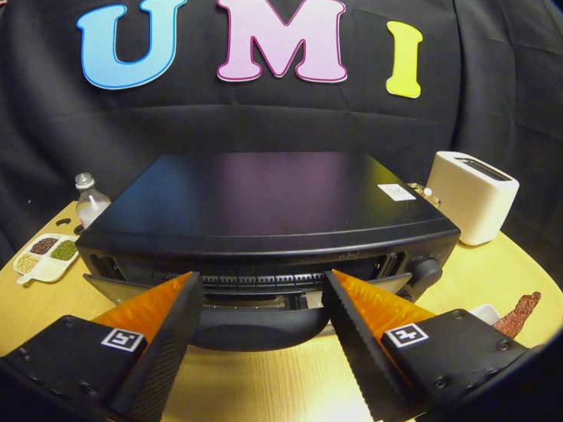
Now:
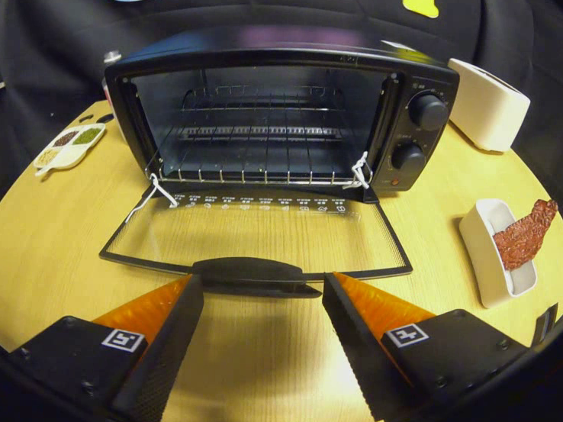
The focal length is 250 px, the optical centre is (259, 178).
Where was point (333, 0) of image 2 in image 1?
[316, 94]
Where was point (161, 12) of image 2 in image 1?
[139, 107]
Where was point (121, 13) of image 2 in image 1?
[98, 102]
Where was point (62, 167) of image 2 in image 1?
[43, 280]
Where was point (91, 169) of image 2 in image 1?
[73, 289]
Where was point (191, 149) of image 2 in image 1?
hidden
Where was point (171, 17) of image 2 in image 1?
[149, 115]
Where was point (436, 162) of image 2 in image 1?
hidden
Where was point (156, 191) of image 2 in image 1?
hidden
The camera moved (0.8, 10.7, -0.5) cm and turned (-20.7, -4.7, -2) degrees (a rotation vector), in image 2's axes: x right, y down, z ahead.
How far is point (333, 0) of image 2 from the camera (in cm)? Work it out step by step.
Same point in image 1: (316, 94)
Lens distortion: too large to triangulate
Estimated depth: about 50.3 cm
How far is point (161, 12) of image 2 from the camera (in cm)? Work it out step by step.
Same point in image 1: (139, 107)
Lens distortion: too large to triangulate
Estimated depth: about 51.6 cm
